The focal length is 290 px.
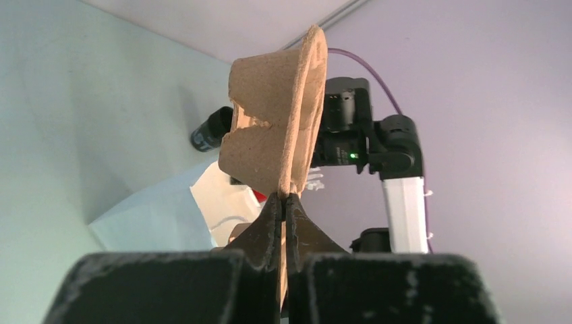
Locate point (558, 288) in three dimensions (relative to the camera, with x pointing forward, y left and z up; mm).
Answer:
(674, -633, -293)

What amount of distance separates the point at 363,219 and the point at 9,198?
834mm

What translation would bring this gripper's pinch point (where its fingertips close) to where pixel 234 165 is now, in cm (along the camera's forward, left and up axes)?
(3.1, 3.2, 1.7)

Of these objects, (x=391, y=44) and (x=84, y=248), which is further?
(x=391, y=44)

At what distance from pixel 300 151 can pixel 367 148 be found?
21.1 cm

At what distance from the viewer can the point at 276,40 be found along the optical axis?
3.333 ft

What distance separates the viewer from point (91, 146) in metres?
0.560

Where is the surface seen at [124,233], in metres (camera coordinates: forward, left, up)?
(0.479, 0.271, -0.117)

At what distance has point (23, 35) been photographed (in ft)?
1.744

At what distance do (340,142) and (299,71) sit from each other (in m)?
0.274

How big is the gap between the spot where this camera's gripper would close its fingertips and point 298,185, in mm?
42

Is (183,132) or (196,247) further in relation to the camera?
(183,132)

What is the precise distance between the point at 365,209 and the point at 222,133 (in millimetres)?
511

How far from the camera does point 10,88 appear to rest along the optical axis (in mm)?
486

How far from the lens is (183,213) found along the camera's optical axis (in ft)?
1.320

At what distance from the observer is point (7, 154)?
45.2 centimetres

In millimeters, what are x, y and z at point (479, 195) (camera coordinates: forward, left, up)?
(756, -504, -85)

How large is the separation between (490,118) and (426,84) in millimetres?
188

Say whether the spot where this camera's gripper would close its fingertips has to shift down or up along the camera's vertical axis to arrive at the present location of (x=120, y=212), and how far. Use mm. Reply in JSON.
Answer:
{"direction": "down", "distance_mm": 63}

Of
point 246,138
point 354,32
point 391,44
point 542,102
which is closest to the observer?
point 246,138

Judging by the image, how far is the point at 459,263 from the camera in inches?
1.29

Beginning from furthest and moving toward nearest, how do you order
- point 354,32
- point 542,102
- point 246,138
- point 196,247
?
point 354,32
point 542,102
point 196,247
point 246,138

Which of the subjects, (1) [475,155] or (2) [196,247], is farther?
(1) [475,155]

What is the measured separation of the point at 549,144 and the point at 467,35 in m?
0.344

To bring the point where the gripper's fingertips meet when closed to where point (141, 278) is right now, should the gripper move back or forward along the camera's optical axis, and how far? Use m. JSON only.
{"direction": "back", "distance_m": 0.118}

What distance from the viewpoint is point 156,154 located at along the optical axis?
0.671 m

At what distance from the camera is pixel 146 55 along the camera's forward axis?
754 millimetres
